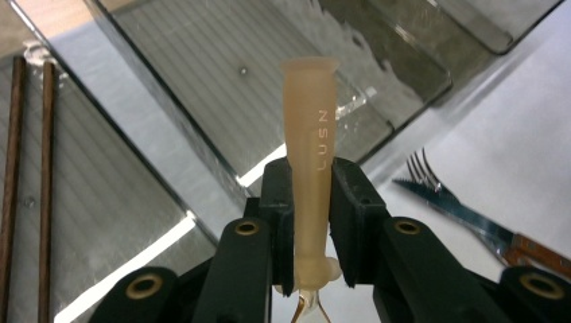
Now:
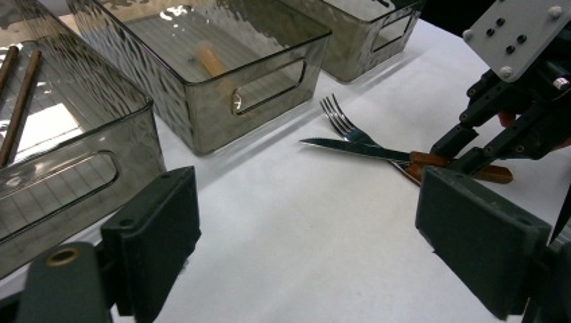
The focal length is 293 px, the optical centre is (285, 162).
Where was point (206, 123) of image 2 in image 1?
hidden
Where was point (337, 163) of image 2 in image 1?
hidden
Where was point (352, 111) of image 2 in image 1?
[442, 156]
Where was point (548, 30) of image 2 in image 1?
out of view
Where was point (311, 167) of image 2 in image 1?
hidden
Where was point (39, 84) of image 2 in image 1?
[63, 121]
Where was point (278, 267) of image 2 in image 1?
out of view
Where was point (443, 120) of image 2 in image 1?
[553, 170]
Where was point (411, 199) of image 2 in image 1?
hidden
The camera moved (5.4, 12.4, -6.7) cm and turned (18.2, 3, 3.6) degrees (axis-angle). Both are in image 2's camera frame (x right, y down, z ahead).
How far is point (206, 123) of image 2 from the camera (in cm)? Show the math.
Match in image 1: hidden, so can't triangulate
Depth by eye ≈ 22.7 cm
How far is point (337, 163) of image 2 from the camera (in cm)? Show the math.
Match in image 1: hidden, so can't triangulate
Depth by eye ≈ 26.8 cm
